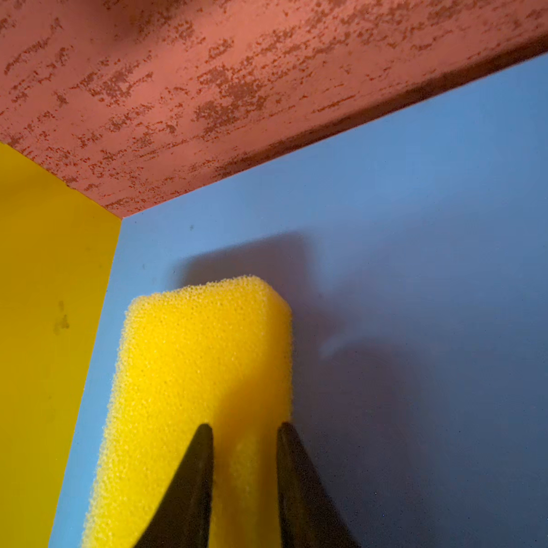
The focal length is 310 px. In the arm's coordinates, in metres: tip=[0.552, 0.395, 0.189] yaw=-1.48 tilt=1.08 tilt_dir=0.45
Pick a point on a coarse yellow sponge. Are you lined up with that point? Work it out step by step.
Coarse yellow sponge: pixel (201, 350)
Going straight down, the gripper lands at: (235, 441)
Error right in the picture ≈ -0.009 m
Error up in the picture ≈ 0.026 m
Picture right, in the arm's axes = (cos(yaw), sin(yaw)) = (cos(-1.48), sin(-1.48)) = (0.091, -0.996)
Picture up, in the arm's axes = (-sin(yaw), cos(yaw)) = (0.996, 0.091)
Move = error right * picture right + error up * picture up = -0.009 * (0.091, -0.996) + 0.026 * (0.996, 0.091) = (0.025, 0.011) m
Target = tip + move = (0.552, 0.395) + (0.025, 0.011) = (0.577, 0.406) m
Length of the move = sqrt(0.025^2 + 0.011^2) = 0.027 m
Lined up (within 0.02 m)? 0.027 >= 0.02, so no
